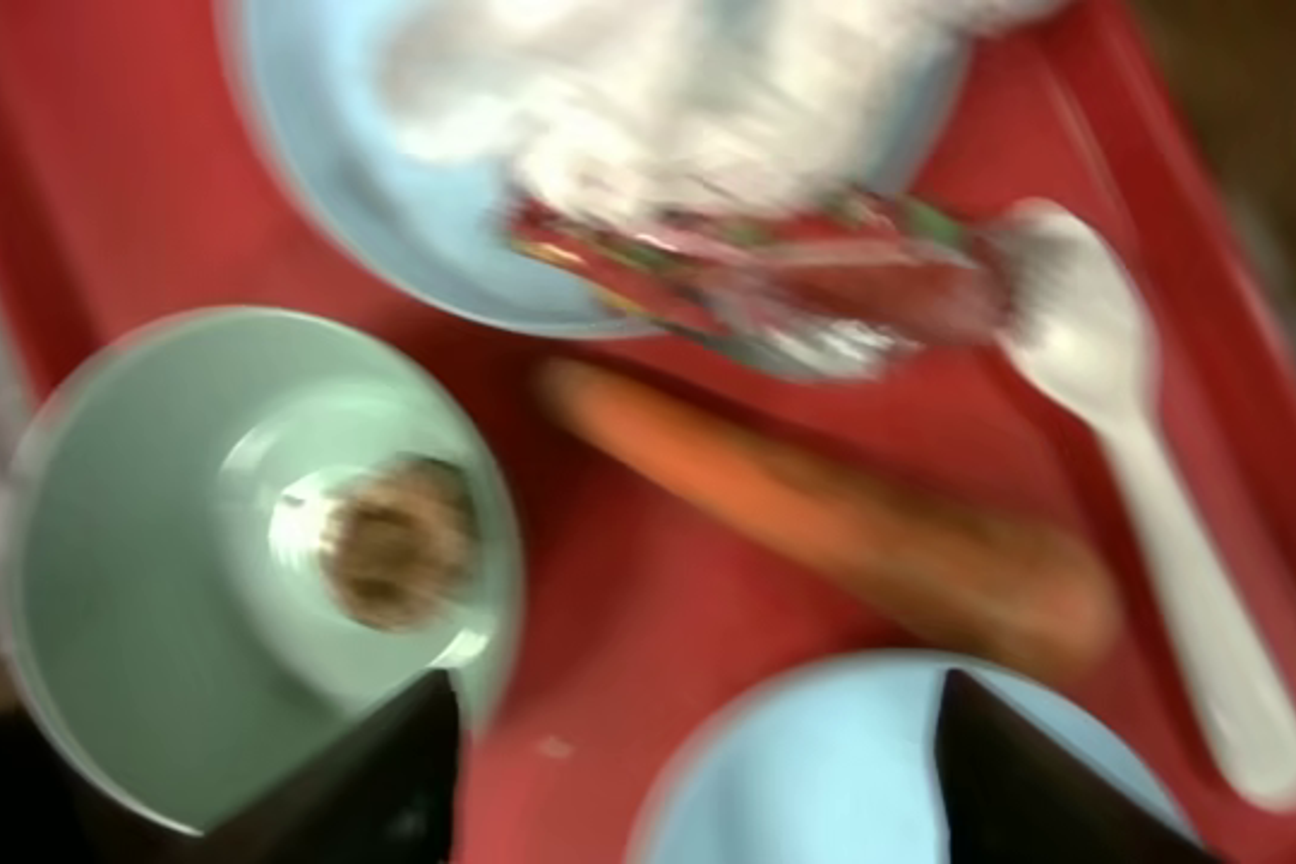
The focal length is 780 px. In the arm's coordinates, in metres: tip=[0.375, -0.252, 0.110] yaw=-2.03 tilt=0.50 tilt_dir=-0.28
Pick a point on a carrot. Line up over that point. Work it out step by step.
Carrot: pixel (973, 574)
Spot straight below the gripper: (740, 573)
Error right in the picture ≈ 0.052 m
Error up in the picture ≈ 0.006 m
Picture right, in the arm's axes = (cos(yaw), sin(yaw)) = (cos(-2.03), sin(-2.03)) = (-0.443, -0.896)
Picture up, in the arm's axes = (-sin(yaw), cos(yaw)) = (0.896, -0.443)
Move = error right × picture right + error up × picture up = 0.052 × (-0.443, -0.896) + 0.006 × (0.896, -0.443) = (-0.018, -0.049) m
Target = tip + move = (0.375, -0.252) + (-0.018, -0.049) = (0.357, -0.301) m
Distance to move = √((-0.018)² + (-0.049)²) = 0.052 m
Lined up before the move (within 0.02 m)? 0.052 ≥ 0.02, so no
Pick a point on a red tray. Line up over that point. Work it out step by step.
Red tray: pixel (140, 226)
Spot straight below the gripper: (740, 573)
Error right in the picture ≈ -0.176 m
Error up in the picture ≈ 0.096 m
Picture right, in the arm's axes = (cos(yaw), sin(yaw)) = (cos(-2.03), sin(-2.03)) = (-0.443, -0.896)
Picture up, in the arm's axes = (-sin(yaw), cos(yaw)) = (0.896, -0.443)
Move = error right × picture right + error up × picture up = -0.176 × (-0.443, -0.896) + 0.096 × (0.896, -0.443) = (0.164, 0.115) m
Target = tip + move = (0.375, -0.252) + (0.164, 0.115) = (0.539, -0.137) m
Distance to move = √(0.164² + 0.115²) = 0.200 m
Lined up before the move (within 0.02 m)? 0.200 ≥ 0.02, so no
